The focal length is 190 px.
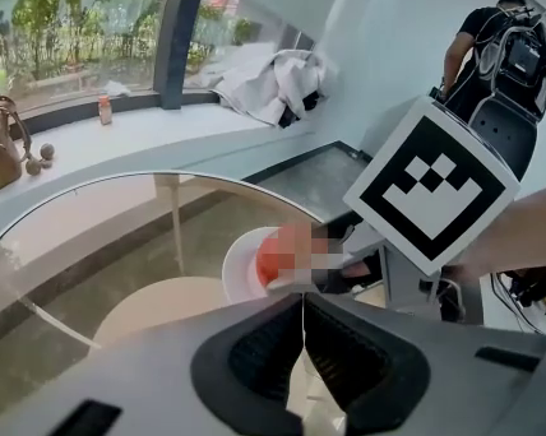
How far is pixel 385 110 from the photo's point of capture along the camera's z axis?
1.91 m

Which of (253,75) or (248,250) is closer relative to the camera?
(248,250)

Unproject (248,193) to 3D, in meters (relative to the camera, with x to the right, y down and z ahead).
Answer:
(-0.053, -0.052, 0.404)

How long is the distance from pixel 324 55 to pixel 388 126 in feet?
4.67

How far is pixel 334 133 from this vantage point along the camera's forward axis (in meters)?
2.04

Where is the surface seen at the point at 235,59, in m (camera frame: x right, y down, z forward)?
(-0.278, -1.010, 1.017)

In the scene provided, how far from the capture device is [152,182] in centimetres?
34.6

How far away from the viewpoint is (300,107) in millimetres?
991

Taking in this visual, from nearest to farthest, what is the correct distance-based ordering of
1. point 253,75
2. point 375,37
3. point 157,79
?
point 157,79 → point 253,75 → point 375,37

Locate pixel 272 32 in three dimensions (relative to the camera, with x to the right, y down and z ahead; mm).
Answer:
(-62, -1452, 1141)

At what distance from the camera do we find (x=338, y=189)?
1550mm

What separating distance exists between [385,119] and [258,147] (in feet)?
6.49

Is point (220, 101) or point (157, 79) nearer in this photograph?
point (157, 79)

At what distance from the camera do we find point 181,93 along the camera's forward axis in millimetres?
720

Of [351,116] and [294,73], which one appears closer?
[294,73]

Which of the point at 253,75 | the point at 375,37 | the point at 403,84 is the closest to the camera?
the point at 253,75

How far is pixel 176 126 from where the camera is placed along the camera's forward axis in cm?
65.3

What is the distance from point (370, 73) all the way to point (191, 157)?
7.547ft

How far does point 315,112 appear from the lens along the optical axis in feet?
4.27

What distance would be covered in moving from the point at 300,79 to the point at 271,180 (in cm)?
69.6

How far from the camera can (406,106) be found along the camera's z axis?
177.1cm

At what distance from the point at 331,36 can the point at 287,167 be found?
42.72 inches

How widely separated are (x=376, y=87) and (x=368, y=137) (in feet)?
2.15
